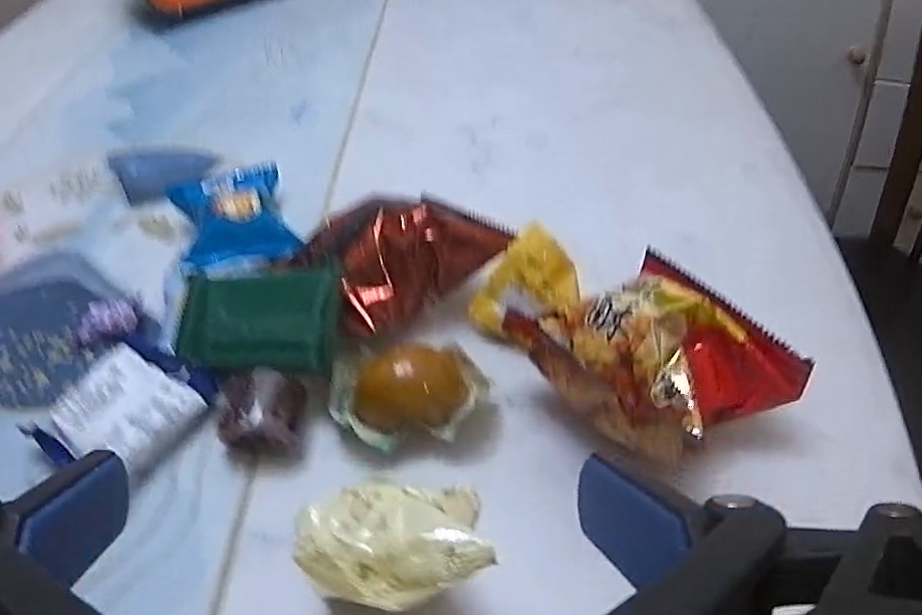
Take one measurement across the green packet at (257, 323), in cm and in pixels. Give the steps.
Real size ~ 4.3 cm
Edges: (255, 366), (260, 273)
Size in the image = sqrt((260 - 255)**2 + (366 - 273)**2) = 93 px
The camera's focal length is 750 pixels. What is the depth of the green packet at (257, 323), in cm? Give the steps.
Distance from the camera = focal length * real size / size in the image = 750 * 4.3 / 93 = 34.7 cm
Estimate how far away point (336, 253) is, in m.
0.336
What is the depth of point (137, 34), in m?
0.709
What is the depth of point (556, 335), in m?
0.288
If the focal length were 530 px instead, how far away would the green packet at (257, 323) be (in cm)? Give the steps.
Distance from the camera = focal length * real size / size in the image = 530 * 4.3 / 93 = 24.5 cm
